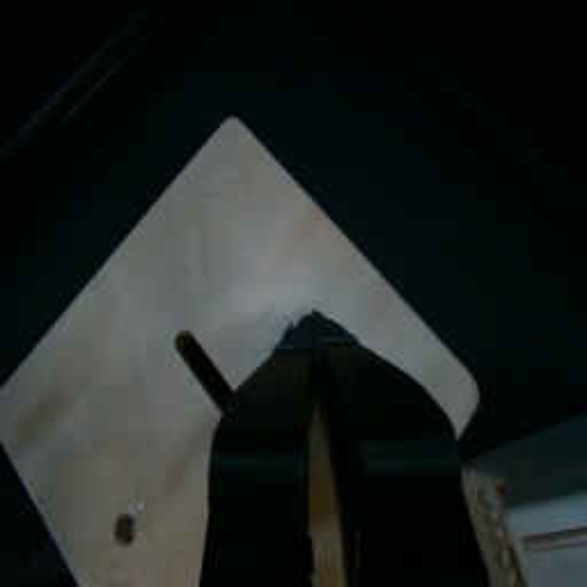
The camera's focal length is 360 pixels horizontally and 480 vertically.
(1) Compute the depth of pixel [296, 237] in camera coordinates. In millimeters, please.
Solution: 200 mm
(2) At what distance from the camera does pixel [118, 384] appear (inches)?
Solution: 7.4 in
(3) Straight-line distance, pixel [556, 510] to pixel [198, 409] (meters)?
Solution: 0.167 m
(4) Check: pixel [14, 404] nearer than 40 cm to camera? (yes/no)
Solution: yes
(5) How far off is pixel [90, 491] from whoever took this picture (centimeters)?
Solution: 17.3 cm
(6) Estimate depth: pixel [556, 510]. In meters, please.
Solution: 0.156 m
